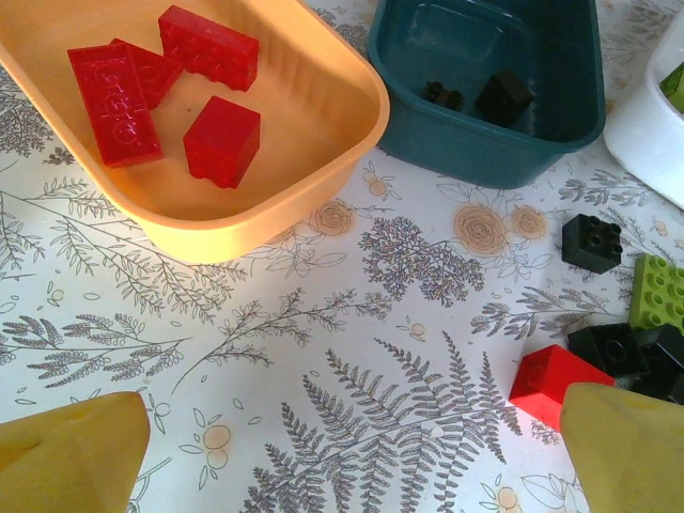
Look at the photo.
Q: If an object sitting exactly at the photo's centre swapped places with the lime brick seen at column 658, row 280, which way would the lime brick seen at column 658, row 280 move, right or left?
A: left
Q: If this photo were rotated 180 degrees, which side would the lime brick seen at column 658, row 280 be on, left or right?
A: left
